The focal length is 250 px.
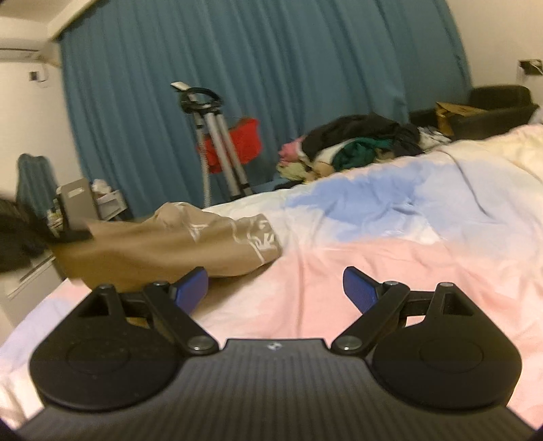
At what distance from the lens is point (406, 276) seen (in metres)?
0.207

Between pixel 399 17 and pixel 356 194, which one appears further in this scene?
pixel 399 17

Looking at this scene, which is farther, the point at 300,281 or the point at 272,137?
the point at 272,137

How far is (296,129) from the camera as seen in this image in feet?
4.937

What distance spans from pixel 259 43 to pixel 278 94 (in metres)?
0.378

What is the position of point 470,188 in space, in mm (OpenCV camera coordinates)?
(291, -39, 294)

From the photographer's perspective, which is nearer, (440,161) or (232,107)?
(440,161)

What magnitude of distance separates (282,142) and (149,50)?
1.234 meters

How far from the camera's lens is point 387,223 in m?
0.307

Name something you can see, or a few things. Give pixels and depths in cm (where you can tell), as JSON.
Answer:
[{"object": "bedspread", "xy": [339, 271]}, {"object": "silver tripod", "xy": [217, 149], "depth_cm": 106.4}, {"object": "teal curtain", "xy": [305, 51], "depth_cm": 130.9}]

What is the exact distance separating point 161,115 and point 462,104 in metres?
2.117

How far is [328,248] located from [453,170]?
277 mm

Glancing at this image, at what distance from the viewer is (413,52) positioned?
1.210 meters

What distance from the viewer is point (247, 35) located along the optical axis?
130.8 cm

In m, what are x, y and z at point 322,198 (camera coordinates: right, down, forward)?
(0.082, -0.028, 0.443)

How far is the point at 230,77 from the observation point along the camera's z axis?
55.58 inches

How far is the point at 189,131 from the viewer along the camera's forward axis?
1560 mm

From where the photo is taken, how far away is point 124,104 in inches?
59.92
